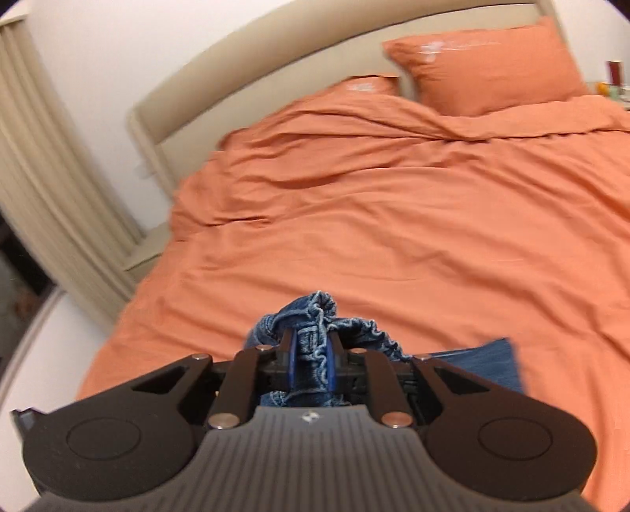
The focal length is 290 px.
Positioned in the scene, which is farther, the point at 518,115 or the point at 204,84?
the point at 204,84

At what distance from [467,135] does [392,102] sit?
8.75 inches

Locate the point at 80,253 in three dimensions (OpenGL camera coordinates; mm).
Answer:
(-1171, 60, -1150)

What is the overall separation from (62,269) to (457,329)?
1.543 meters

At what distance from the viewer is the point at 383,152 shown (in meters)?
0.701

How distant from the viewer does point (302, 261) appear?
0.584 meters

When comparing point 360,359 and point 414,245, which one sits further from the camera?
point 414,245

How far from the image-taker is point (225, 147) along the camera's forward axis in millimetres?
1017

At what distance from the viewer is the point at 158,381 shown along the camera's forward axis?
0.073 m

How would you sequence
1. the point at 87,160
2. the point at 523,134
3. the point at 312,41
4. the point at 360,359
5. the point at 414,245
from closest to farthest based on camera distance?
1. the point at 360,359
2. the point at 414,245
3. the point at 523,134
4. the point at 312,41
5. the point at 87,160

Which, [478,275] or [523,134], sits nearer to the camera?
[478,275]

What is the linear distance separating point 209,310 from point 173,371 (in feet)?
1.788

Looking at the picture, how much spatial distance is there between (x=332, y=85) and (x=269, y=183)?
43.4 cm

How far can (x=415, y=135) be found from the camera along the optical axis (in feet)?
2.215

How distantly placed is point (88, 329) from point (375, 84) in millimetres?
1748

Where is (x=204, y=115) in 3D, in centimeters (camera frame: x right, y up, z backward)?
(-45.4, 63.0, -107.1)

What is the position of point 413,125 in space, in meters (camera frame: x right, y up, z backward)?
(0.260, 0.360, -0.670)

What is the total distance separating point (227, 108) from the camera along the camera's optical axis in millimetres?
1038

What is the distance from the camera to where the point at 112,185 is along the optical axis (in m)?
1.456

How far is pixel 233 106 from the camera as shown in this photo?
1.029 meters

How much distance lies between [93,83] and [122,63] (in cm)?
25.2

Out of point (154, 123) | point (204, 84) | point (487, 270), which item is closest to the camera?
point (487, 270)

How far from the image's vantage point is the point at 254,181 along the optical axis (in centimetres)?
83.0
